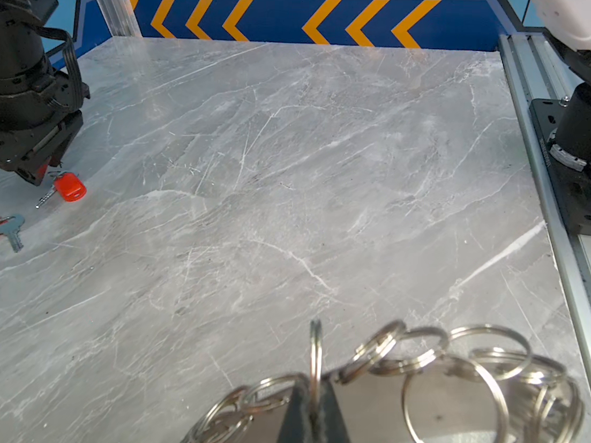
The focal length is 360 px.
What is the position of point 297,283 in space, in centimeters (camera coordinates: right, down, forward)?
(0.2, 4.5, 29.0)

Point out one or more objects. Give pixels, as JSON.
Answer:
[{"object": "keyring", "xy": [455, 415]}]

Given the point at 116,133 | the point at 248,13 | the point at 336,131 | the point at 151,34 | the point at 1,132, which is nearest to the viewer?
the point at 1,132

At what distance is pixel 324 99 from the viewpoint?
0.47 metres

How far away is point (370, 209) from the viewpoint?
0.33 m

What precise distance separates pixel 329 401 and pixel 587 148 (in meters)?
0.36

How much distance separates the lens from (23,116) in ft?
0.97

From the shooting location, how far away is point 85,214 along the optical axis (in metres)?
0.37

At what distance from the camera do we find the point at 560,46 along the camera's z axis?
0.885 ft

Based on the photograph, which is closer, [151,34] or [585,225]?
[585,225]

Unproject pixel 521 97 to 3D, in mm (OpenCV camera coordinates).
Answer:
(284, -147, 430)

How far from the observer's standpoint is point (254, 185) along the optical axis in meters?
0.37

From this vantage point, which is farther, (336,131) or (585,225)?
(336,131)

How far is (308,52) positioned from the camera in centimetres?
57.2

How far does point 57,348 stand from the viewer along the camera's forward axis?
27.5cm

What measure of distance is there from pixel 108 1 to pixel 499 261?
80.4 centimetres

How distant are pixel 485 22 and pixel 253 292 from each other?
0.56m

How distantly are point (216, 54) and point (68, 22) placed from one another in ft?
0.97
